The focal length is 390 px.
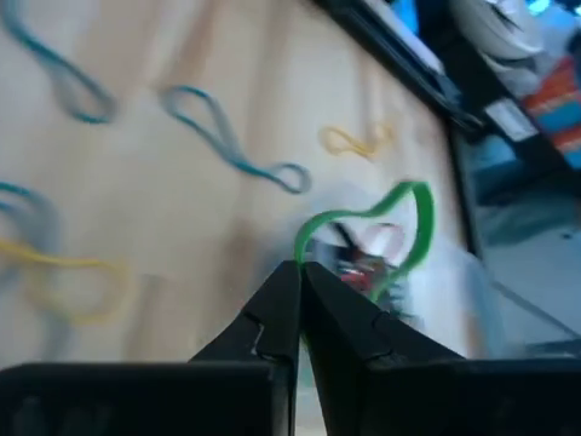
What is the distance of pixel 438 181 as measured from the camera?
0.559 m

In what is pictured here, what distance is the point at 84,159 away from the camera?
22.1 cm

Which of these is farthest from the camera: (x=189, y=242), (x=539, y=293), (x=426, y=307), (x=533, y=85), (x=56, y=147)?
(x=539, y=293)

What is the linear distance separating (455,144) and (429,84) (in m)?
0.104

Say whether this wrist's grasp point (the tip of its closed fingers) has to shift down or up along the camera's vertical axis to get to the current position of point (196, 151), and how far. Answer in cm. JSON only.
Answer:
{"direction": "up", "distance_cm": 6.6}

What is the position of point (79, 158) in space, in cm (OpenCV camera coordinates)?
(-12.1, -3.4, 21.9)

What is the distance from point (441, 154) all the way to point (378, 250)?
37.1 cm

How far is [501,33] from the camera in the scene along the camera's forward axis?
3.379 feet

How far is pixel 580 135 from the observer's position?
50.36 inches

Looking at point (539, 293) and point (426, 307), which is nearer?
point (426, 307)

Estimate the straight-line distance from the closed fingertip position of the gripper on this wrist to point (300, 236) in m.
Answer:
0.211

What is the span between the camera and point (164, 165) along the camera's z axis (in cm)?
25.8

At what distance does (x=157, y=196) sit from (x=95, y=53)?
0.344ft

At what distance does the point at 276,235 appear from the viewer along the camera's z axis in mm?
306

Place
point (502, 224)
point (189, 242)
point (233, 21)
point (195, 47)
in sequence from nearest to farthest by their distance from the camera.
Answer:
point (189, 242) → point (195, 47) → point (233, 21) → point (502, 224)

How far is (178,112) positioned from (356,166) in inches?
8.20

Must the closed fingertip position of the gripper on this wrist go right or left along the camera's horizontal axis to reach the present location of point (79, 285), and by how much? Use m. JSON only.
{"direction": "left", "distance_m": 0.113}

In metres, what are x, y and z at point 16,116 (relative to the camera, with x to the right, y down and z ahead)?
(-0.148, -0.055, 0.203)

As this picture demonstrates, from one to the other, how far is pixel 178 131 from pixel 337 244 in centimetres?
13.6

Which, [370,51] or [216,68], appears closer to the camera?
[216,68]

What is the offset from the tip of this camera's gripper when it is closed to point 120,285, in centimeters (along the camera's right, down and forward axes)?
(-9.8, 1.8, 10.0)

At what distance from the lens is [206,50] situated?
0.327 m

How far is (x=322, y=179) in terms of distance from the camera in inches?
14.69

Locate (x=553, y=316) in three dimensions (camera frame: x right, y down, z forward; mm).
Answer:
(1860, 698, 2860)

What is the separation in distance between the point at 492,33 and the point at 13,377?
123.1 cm

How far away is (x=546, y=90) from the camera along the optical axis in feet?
4.084
